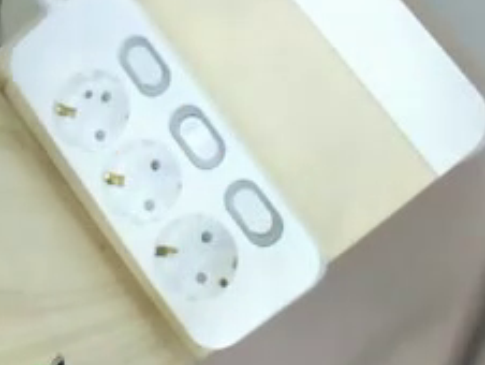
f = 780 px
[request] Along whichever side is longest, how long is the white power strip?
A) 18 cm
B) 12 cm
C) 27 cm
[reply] A) 18 cm
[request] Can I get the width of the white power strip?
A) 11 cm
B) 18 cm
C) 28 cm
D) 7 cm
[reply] D) 7 cm
